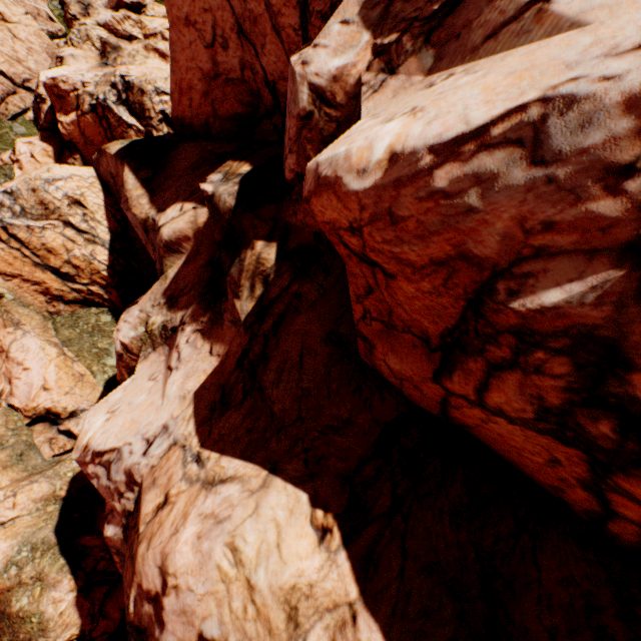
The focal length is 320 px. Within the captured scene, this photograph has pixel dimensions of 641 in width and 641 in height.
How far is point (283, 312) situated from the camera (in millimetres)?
11531

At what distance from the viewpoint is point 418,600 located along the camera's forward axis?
6559 millimetres

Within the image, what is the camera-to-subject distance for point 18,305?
22.7 metres

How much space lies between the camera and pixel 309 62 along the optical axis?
981cm

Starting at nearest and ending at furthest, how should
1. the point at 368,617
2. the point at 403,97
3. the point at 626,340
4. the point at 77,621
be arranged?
the point at 626,340 < the point at 368,617 < the point at 403,97 < the point at 77,621

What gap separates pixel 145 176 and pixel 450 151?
72.6 feet

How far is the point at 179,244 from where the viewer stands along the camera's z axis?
17.3 meters

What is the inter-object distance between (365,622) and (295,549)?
195 cm

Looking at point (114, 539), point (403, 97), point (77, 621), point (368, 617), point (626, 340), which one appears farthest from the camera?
point (77, 621)

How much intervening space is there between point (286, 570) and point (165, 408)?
8.00m

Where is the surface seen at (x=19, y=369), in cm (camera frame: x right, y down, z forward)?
(-1996, 322, 2125)

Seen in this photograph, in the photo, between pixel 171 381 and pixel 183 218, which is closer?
pixel 171 381

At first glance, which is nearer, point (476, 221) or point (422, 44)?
point (476, 221)

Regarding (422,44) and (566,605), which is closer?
(566,605)

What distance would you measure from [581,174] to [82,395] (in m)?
26.6

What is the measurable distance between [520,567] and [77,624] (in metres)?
22.2

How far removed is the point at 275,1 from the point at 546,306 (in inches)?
690

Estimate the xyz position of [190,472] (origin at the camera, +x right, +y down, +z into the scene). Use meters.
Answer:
(-4.00, 4.68, 9.89)

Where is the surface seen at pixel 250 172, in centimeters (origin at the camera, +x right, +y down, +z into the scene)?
(-297, -630, 1366)

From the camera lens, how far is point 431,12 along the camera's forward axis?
8453 millimetres

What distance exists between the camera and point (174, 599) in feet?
26.3

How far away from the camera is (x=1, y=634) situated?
1669 centimetres

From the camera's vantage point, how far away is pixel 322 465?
8703mm
